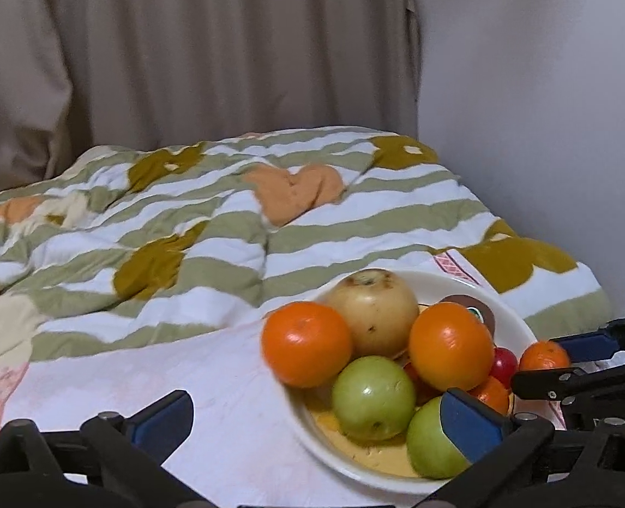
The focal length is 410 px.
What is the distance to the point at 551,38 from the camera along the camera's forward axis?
2.197 feet

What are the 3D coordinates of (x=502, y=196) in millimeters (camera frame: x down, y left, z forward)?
(-163, -499, 991)

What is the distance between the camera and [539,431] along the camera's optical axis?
0.272 ft

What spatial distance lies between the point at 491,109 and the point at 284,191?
0.581m

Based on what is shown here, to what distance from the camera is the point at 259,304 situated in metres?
0.643

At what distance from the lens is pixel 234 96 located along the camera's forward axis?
1.272 meters

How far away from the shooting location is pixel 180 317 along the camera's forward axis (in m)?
0.563

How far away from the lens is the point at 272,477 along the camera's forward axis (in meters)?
0.236

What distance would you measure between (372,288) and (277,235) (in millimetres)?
528

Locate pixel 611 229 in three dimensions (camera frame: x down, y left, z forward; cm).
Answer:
(-6.8, -59.2, 65.2)

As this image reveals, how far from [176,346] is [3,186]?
1.186 metres

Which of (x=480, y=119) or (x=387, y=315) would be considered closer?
(x=387, y=315)

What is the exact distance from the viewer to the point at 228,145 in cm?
113.5

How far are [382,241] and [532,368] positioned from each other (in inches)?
21.39

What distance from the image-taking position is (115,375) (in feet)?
1.014

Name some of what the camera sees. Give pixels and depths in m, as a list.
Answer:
- mandarin [544,356]: 0.216 m
- bowl [316,435]: 0.240 m
- wall [589,85]: 0.619 m

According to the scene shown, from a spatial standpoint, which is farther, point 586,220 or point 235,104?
point 235,104

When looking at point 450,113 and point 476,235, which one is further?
point 450,113
